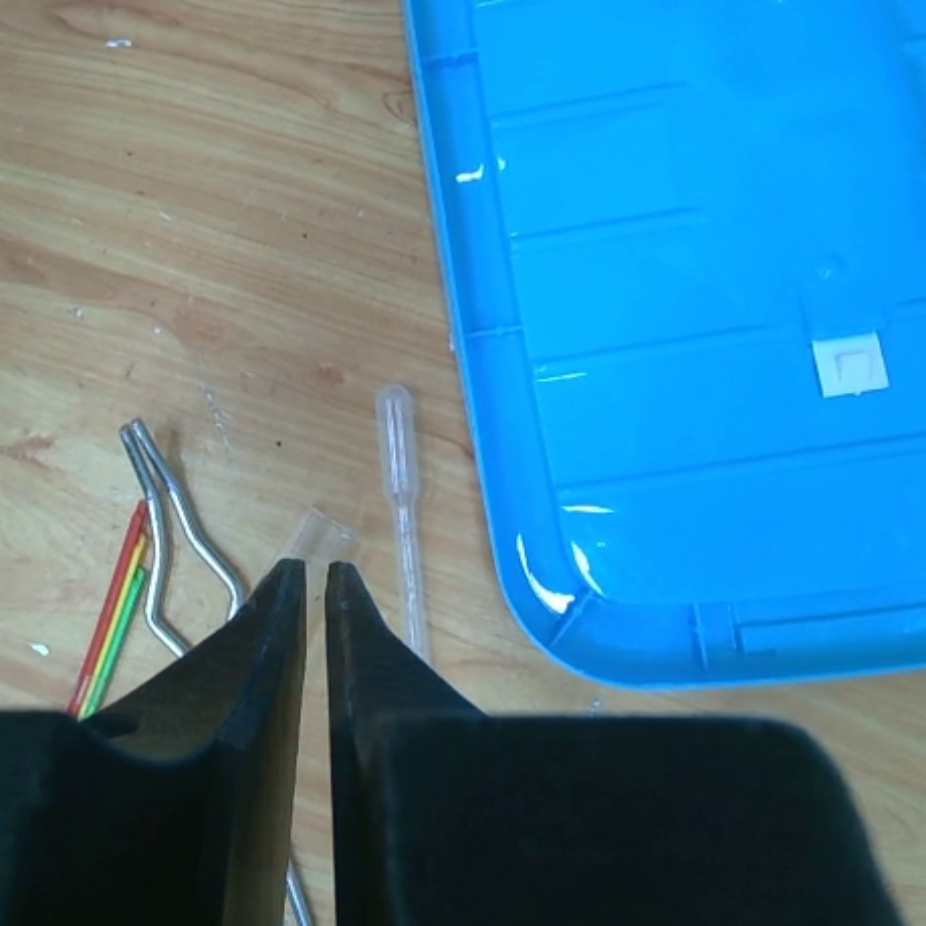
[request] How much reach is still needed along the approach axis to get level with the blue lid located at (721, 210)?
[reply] 14.8 centimeters in the pointing direction.
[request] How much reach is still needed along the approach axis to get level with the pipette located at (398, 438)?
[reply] 10.1 centimeters in the pointing direction.
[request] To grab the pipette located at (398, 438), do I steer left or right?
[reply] Looks like right.
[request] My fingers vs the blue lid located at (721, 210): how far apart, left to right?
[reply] It's 12.7 centimeters to the right.
